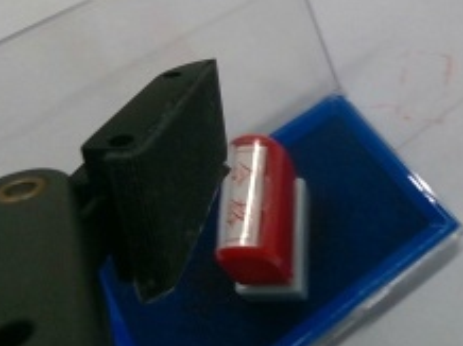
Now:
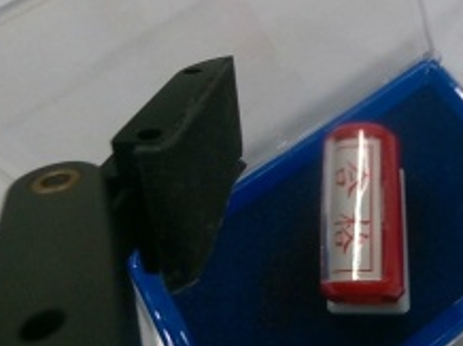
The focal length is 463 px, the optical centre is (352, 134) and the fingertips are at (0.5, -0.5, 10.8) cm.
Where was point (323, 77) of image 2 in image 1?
[253, 112]
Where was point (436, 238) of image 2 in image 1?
[334, 238]
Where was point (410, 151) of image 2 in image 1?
[317, 168]
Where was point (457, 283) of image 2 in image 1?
[349, 273]
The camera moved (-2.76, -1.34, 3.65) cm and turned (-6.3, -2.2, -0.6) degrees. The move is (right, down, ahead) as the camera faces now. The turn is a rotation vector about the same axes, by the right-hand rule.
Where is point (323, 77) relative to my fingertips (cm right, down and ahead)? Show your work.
Match in image 1: (253, 112)
Lens distortion: small
Corrected for the turn = (253, 112) rotated by (6.3, 2.2, 0.6) degrees = (271, 60)
Parallax in x = 271 - 323 = -52 px
Pixels from centre = 271 - 352 = -81 px
Depth = (focal length × move right - pixels from centre × move ahead) / parallax = (463 × (-2.76) - (-81) × 3.65) / (-52) = (-1277.88 - (-295.65)) / (-52) = -982.23 / (-52) = 18.9 cm
Right of the camera = (x - centre x) × depth / focal length = (323 - 352) × 18.9 / 463 = -1.2 cm
Down from the camera = (y - centre y) × depth / focal length = (77 - 134) × 18.9 / 463 = -2.3 cm
Offset = (right, down, depth) - fingertips = (-1.2, -2.3, 18.9) - (0.5, -0.5, 10.8) = (-1.7, -1.8, 8.1) cm
Between the fingers? no
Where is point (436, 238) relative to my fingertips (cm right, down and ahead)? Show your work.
Match in image 1: (334, 238)
Lens distortion: small
Corrected for the turn = (334, 238) rotated by (6.3, 2.2, 0.6) degrees = (351, 185)
Parallax in x = 351 - 436 = -85 px
Pixels from centre = 351 - 352 = -1 px
Depth = (focal length × move right - pixels from centre × move ahead) / parallax = (463 × (-2.76) - (-1) × 3.65) / (-85) = (-1277.88 - (-3.65)) / (-85) = -1274.23 / (-85) = 15.0 cm
Right of the camera = (x - centre x) × depth / focal length = (436 - 352) × 15.0 / 463 = 2.7 cm
Down from the camera = (y - centre y) × depth / focal length = (238 - 134) × 15.0 / 463 = 3.4 cm
Offset = (right, down, depth) - fingertips = (2.7, 3.4, 15.0) - (0.5, -0.5, 10.8) = (2.2, 3.9, 4.2) cm
Between the fingers? no
